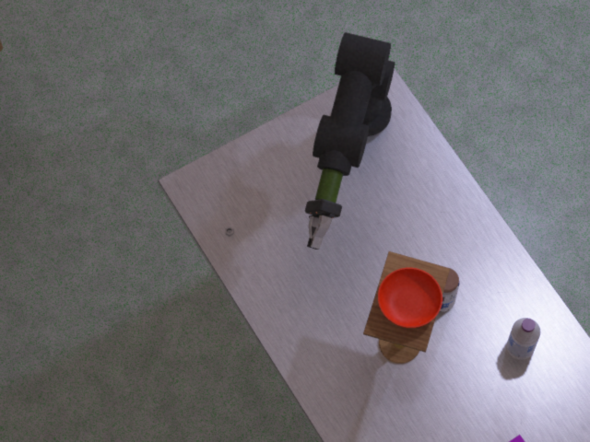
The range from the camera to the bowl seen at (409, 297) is 3.50 meters.
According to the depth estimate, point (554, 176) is 4.68 meters from the camera.
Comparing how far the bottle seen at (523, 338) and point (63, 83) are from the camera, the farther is point (63, 83).
